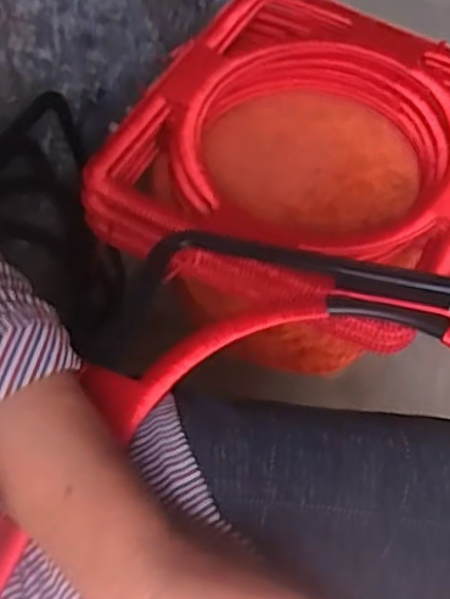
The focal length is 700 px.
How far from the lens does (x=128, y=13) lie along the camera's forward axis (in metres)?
0.82

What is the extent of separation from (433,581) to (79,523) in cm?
17.4

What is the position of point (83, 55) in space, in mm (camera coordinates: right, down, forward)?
(-137, -239, 775)

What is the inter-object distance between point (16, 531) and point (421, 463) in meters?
0.21

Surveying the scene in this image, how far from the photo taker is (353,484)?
0.35 m

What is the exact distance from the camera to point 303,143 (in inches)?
29.42

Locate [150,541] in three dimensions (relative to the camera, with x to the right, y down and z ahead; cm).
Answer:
(-3.3, 10.8, 30.6)

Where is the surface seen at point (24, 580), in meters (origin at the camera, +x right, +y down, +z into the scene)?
(-0.101, 0.144, 0.359)

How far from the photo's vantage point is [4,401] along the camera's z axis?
0.34 m

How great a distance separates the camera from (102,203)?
65.1 cm

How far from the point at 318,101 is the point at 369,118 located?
0.06 meters

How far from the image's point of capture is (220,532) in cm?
35.4

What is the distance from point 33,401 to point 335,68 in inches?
21.45

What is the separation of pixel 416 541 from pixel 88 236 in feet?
1.99

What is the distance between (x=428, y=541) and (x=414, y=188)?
1.493ft

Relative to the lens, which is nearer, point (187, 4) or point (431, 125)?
point (431, 125)

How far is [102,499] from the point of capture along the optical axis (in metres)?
0.32

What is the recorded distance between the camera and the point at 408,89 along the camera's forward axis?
28.62 inches

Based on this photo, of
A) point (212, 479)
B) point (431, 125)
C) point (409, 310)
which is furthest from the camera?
point (431, 125)

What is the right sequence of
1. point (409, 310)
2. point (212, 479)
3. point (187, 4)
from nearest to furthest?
point (212, 479)
point (409, 310)
point (187, 4)

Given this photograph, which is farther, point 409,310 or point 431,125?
point 431,125

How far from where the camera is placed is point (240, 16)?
2.527ft
